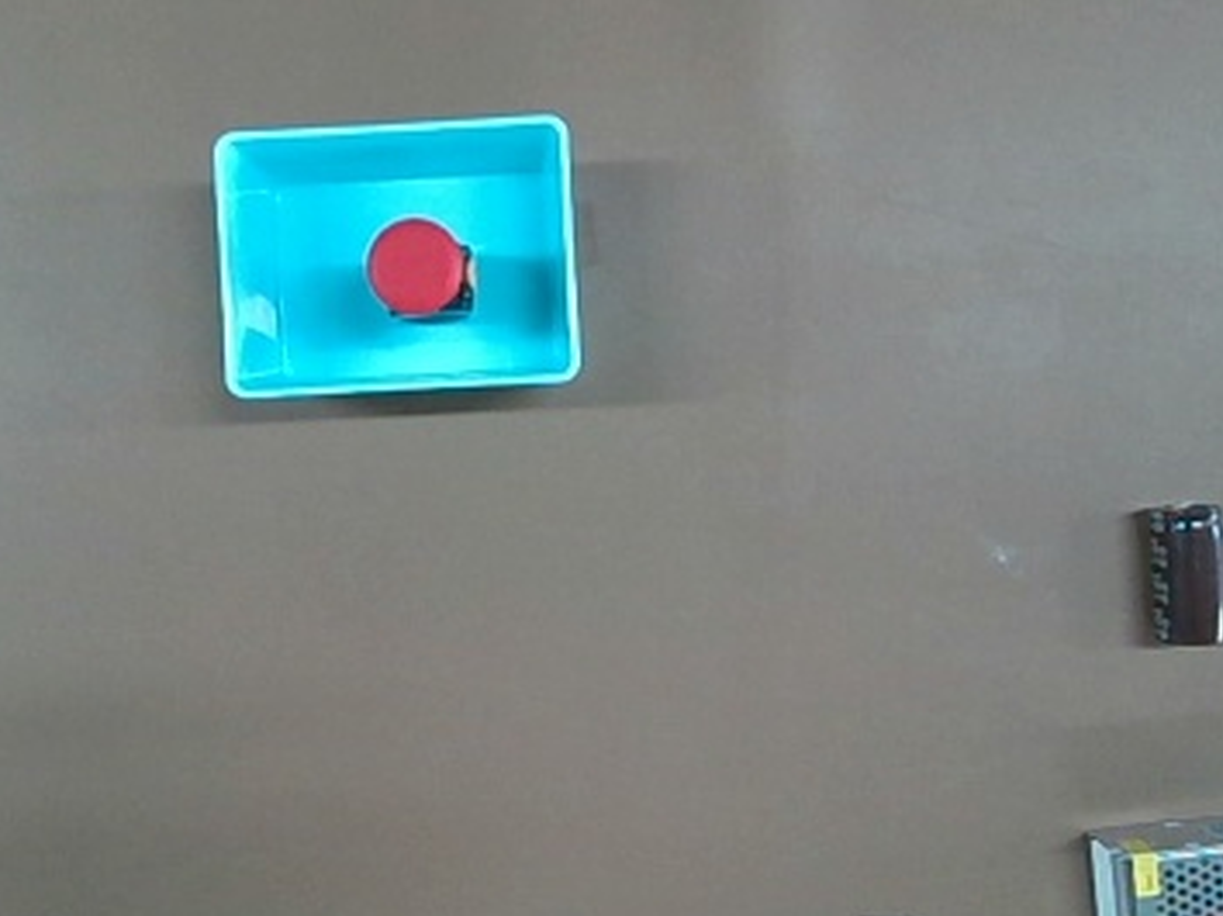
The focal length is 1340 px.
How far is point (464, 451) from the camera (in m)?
0.62
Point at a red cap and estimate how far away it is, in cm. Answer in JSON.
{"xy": [416, 264], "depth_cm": 54.5}
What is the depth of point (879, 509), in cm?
61.7
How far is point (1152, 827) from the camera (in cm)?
61.7
